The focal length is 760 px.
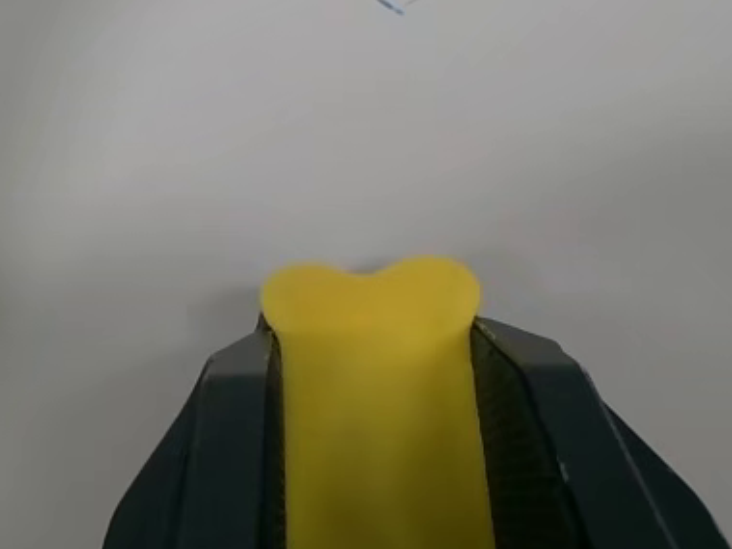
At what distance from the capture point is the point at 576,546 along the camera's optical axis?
2.52 inches

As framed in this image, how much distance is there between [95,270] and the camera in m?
0.115

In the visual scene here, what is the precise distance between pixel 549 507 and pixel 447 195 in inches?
2.63

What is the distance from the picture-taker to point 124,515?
6.4cm

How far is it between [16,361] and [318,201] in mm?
53

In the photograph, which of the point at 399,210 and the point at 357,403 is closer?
the point at 357,403

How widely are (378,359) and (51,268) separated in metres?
0.056

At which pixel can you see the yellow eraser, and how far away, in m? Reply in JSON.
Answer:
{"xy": [378, 480], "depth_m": 0.088}

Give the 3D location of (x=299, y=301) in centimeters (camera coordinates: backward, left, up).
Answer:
(-9.7, 0.9, -0.4)

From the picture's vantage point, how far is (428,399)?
9.2 cm

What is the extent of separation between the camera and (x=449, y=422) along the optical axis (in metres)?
0.091

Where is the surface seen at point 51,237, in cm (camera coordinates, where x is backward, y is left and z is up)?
(-11.6, 5.0, 0.6)

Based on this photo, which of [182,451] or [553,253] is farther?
[553,253]

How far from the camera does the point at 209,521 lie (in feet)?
0.201

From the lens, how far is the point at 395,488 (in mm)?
88

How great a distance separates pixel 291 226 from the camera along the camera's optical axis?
0.122 m
